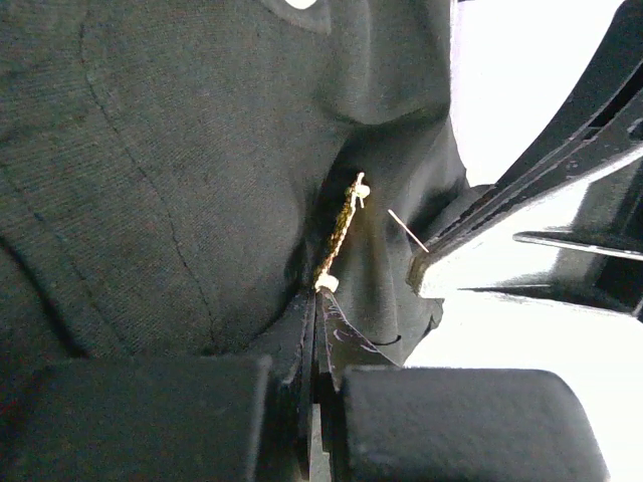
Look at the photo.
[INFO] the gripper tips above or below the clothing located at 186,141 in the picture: below
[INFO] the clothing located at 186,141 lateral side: left
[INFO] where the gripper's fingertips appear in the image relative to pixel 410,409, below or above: above
